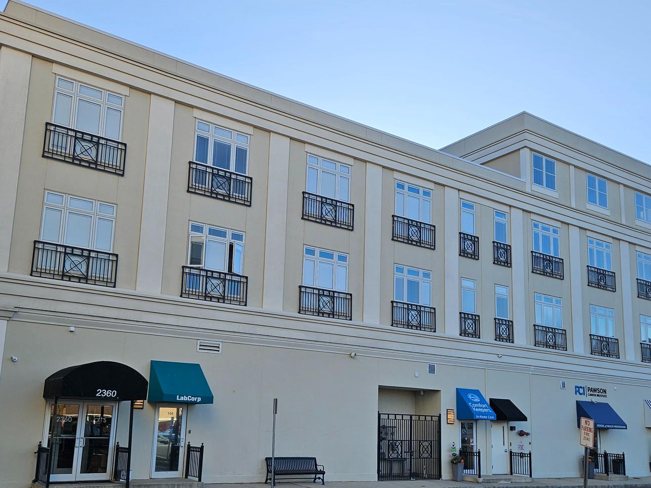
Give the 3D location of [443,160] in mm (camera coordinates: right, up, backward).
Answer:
(5273, 3703, -30898)

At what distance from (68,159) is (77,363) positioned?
6142 mm

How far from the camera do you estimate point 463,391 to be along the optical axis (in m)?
28.6

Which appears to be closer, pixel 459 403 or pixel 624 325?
pixel 459 403

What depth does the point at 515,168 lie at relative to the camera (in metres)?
35.0

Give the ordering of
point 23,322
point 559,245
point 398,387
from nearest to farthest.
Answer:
point 23,322 < point 398,387 < point 559,245

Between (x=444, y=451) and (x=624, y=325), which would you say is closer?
(x=444, y=451)

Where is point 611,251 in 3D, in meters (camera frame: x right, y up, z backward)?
(15.82, -0.42, -37.61)

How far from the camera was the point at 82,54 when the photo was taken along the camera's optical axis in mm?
22239

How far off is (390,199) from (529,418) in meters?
12.0

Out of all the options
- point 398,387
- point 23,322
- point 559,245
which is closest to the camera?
point 23,322

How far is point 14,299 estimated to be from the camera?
1943cm

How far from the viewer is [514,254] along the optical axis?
107 ft

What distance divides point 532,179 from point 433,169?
7.08 metres

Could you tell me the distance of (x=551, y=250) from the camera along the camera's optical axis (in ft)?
114

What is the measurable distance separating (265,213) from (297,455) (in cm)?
870

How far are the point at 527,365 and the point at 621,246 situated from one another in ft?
36.6

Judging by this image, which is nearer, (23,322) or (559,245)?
(23,322)

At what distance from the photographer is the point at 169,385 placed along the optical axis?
67.9ft

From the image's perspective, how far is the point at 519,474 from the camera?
29743 millimetres

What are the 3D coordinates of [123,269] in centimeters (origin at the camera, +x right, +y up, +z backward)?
(-624, -81, -2159)

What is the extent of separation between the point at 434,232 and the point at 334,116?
665 cm

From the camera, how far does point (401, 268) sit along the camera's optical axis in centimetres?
2845
